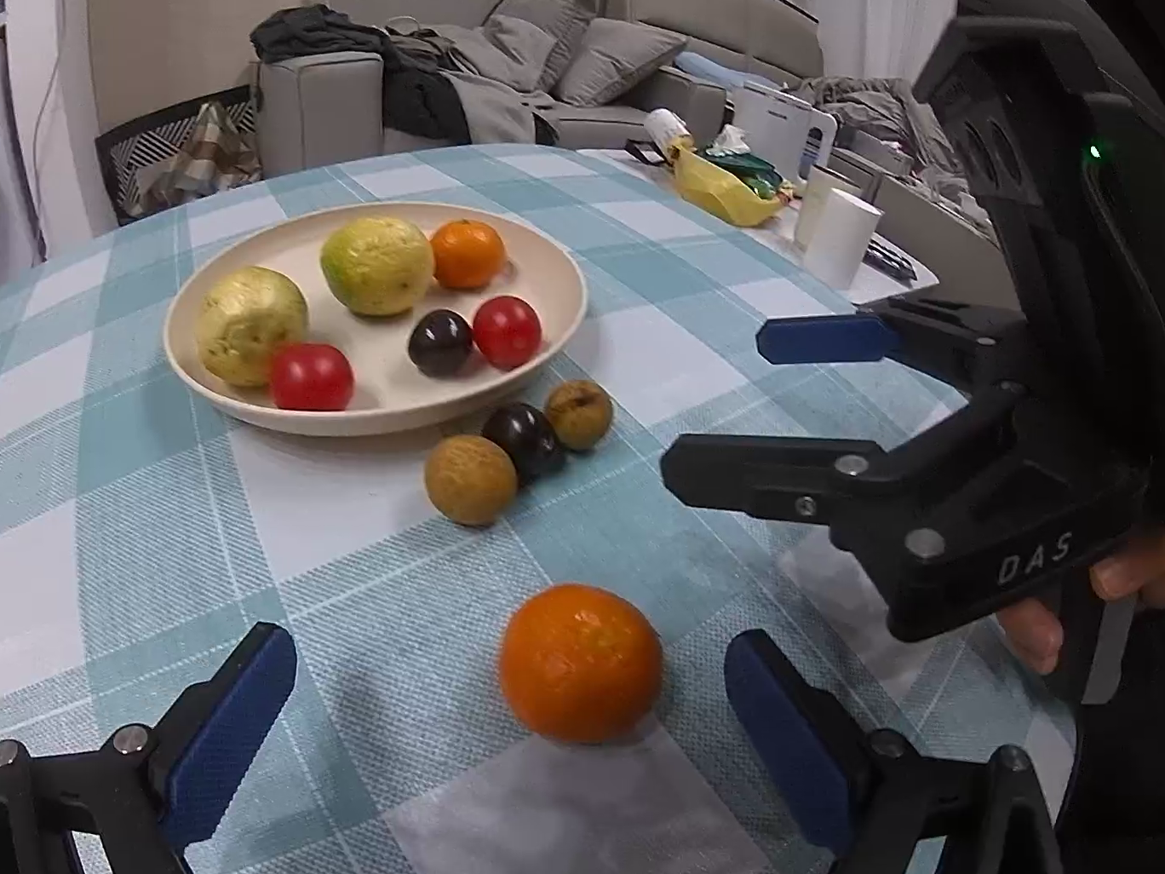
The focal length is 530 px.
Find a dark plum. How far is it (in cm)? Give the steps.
Location: (523, 439)
Edge pixels: (500, 408), (552, 475)
Size in pixels = sqrt((552 - 500)**2 + (475 - 408)**2) = 85 px
Physical size ~ 2.8 cm
Depth = focal length * physical size / size in pixels = 530 * 2.8 / 85 = 17.5 cm
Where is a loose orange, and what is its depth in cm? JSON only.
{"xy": [580, 660], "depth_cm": 10.8}
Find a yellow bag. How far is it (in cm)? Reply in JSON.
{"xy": [719, 187], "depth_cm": 60.3}
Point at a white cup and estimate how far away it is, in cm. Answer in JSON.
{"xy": [842, 238], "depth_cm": 50.7}
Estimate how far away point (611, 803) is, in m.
0.114
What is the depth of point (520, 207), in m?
0.363
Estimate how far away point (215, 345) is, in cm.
17.0
